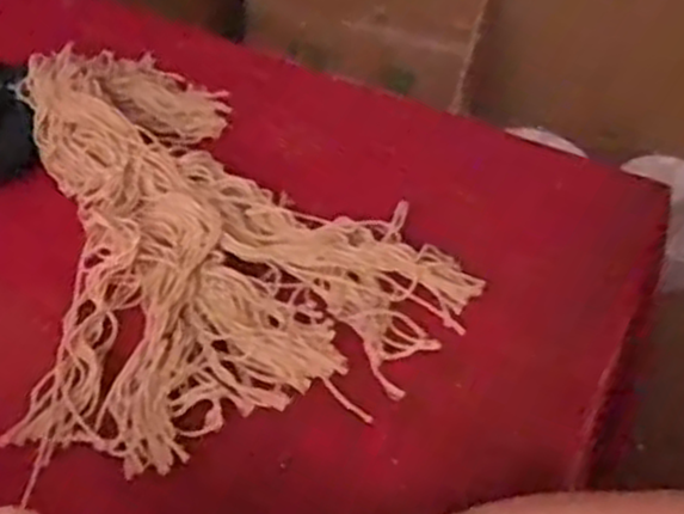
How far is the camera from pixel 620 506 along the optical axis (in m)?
0.348

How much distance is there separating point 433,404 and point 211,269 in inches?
5.30

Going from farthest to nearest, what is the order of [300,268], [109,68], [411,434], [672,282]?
1. [672,282]
2. [109,68]
3. [300,268]
4. [411,434]

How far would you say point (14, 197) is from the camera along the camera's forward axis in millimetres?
617

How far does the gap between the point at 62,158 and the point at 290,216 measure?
0.144 m

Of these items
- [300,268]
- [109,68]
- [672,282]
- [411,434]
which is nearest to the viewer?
[411,434]

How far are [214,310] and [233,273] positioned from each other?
2.2 centimetres

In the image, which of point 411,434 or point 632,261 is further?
point 632,261

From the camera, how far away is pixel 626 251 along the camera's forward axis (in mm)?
690

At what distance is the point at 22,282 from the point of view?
0.625 metres

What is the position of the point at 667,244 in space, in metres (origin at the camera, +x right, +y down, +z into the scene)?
(0.246, -0.009, 0.692)

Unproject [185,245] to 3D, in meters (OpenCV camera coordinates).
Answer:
(-0.087, -0.006, 0.499)

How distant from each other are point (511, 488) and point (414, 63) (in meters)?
0.427

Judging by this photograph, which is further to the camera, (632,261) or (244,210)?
(632,261)

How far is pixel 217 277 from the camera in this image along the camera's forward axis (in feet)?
1.546

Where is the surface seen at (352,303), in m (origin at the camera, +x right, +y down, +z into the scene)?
(0.006, 0.025, 0.489)

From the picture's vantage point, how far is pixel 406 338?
1.563 ft

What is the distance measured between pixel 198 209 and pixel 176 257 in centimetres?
3.1

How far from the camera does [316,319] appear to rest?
18.94 inches

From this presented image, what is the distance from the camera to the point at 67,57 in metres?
0.594

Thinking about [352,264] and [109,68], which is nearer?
[352,264]

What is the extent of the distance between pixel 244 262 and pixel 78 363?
107 mm

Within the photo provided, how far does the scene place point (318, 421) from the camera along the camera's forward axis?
1.464 feet
